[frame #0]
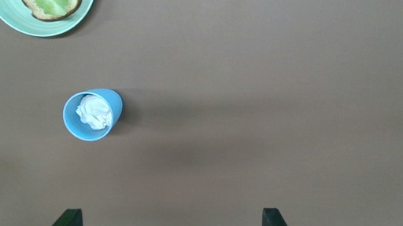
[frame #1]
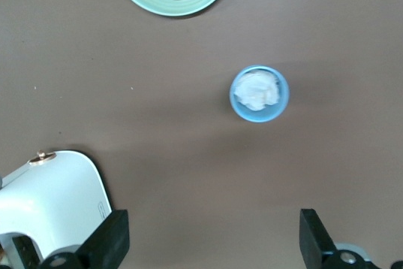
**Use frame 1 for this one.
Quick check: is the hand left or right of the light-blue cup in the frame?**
Left

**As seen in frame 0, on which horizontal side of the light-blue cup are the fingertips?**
Right

